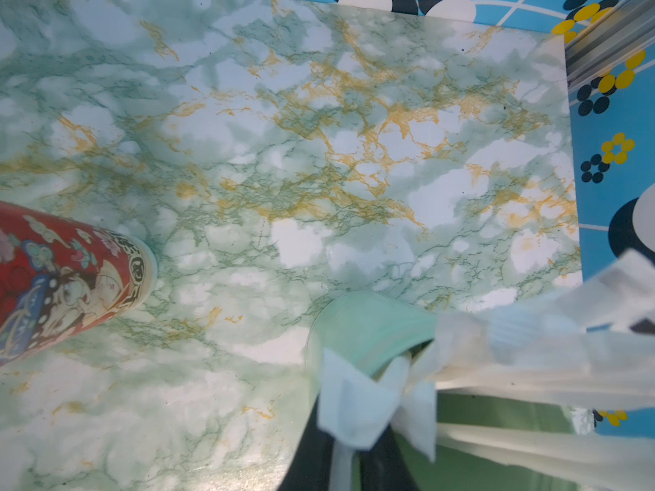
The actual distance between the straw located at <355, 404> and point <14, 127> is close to 0.310 m.
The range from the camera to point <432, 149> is 0.273 m.
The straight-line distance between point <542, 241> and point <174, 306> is 0.364 m.
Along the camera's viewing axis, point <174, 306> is 0.228 m out.
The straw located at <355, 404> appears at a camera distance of 0.079 m.
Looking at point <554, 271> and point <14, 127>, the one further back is point <554, 271>.
